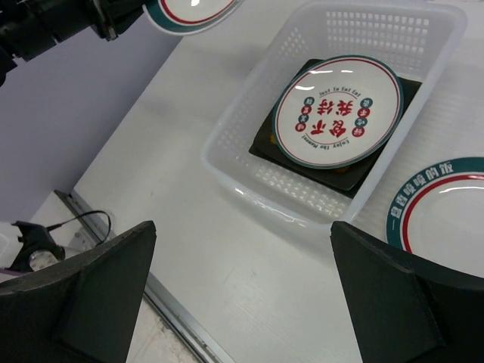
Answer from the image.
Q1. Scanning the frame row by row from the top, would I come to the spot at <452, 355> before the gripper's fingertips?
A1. No.

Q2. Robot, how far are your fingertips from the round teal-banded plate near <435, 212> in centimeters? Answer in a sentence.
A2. The round teal-banded plate near <435, 212> lies roughly 34.5 cm from the fingertips.

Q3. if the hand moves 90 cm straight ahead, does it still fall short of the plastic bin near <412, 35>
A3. no

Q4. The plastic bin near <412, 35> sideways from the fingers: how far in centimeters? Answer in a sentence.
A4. Lining my fingers up with the plastic bin near <412, 35> takes a sideways move of 25.2 cm right.

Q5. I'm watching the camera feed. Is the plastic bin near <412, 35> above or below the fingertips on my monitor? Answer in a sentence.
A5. In the 2D image, the plastic bin near <412, 35> is above the fingertips.

